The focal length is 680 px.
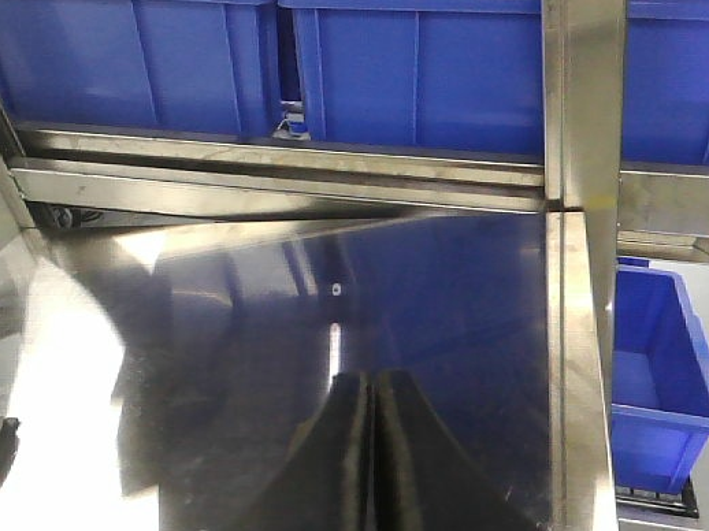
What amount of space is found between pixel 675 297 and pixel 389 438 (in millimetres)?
1203

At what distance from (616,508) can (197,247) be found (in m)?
0.453

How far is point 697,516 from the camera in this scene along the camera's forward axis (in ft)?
3.300

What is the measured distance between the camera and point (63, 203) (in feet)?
2.510

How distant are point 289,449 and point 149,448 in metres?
0.098

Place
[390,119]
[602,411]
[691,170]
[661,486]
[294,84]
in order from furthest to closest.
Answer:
[661,486]
[294,84]
[390,119]
[691,170]
[602,411]

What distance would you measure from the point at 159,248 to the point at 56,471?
28.1 centimetres

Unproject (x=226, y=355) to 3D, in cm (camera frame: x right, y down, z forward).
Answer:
(-10.0, 7.0, 53.7)

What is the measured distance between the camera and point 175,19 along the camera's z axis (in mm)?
704

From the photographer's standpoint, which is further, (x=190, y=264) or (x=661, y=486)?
(x=661, y=486)

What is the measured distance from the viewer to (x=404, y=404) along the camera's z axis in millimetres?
103

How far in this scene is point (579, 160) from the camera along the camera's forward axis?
0.599m

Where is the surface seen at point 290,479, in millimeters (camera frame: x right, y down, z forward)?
(-8, 26, 83)

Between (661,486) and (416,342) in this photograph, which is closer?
(416,342)

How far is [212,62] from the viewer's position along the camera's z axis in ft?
2.384

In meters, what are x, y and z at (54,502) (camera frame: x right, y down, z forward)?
(-0.189, 0.150, 0.439)

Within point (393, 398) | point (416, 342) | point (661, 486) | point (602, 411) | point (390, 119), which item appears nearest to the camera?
point (393, 398)

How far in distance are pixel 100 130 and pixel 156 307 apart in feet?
0.874

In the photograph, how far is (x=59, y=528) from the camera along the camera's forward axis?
421mm

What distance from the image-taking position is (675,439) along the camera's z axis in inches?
37.16

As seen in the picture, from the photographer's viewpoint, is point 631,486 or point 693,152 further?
point 631,486

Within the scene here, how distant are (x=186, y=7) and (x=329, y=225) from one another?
0.265m

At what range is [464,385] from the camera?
467mm
